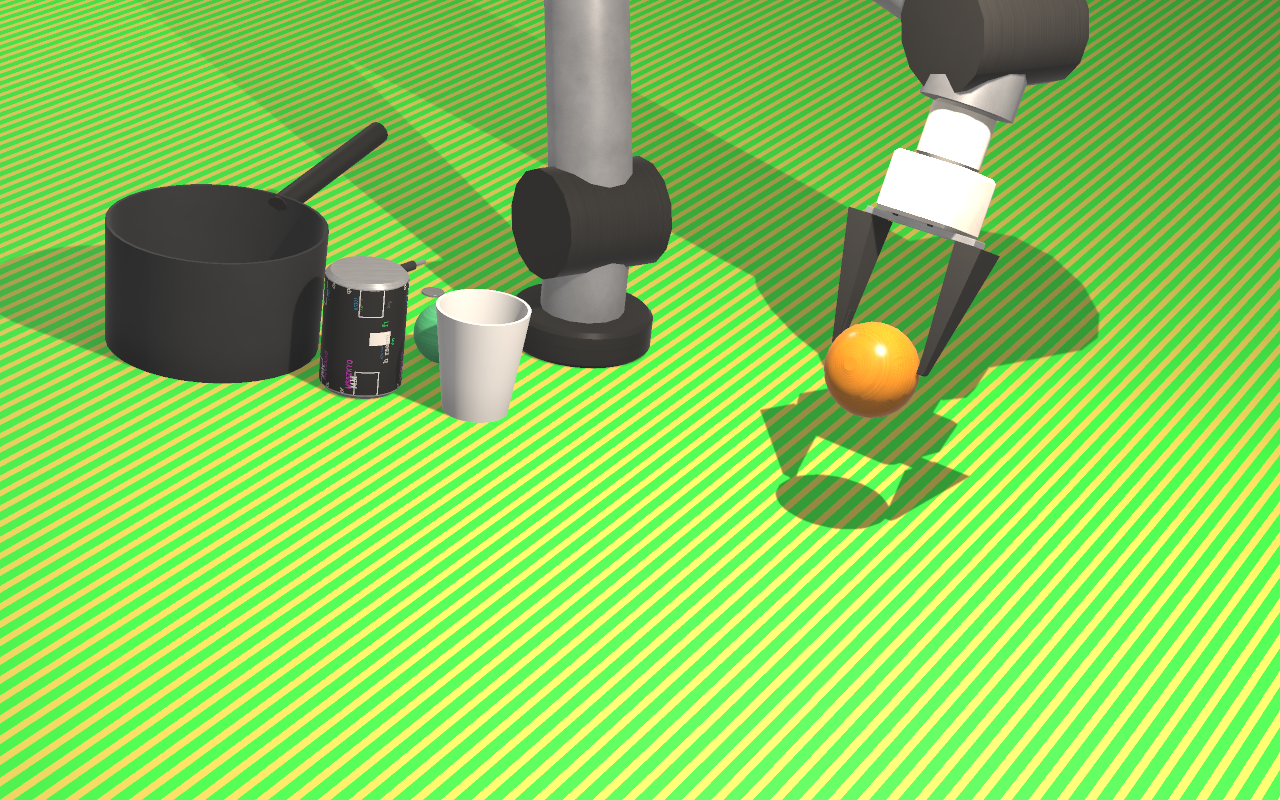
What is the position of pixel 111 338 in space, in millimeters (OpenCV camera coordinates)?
(-475, -55, 2523)

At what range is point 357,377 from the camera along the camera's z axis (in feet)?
8.131

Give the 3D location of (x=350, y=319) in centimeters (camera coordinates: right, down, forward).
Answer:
(-25.3, -7.0, 245.7)

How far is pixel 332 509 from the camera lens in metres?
2.288

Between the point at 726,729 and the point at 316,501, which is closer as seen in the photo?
the point at 726,729

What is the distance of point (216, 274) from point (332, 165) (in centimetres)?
26.1

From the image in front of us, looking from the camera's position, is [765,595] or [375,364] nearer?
[765,595]

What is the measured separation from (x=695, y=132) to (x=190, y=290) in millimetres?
963

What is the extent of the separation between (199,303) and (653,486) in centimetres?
43.2

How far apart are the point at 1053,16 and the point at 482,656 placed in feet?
2.244

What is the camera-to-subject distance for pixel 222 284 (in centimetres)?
244.9

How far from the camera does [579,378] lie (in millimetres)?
2583

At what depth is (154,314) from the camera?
8.101 feet

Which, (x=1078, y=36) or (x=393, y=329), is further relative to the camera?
(x=393, y=329)

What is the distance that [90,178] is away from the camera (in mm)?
2925

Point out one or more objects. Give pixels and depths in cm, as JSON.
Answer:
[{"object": "cup", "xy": [479, 351], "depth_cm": 243.3}]

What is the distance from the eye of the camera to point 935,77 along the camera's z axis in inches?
88.75

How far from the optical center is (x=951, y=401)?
8.610 feet
